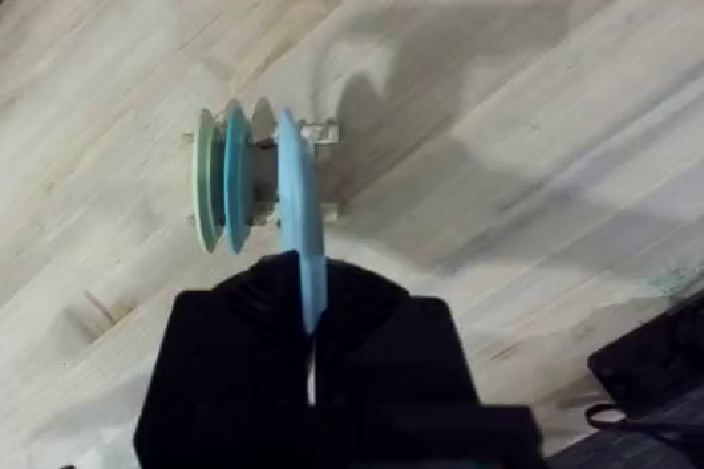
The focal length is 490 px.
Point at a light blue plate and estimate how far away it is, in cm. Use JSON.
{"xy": [237, 153], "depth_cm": 33.9}
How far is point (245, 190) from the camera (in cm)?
35.4
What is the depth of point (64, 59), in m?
0.45
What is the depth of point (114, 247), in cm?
48.6
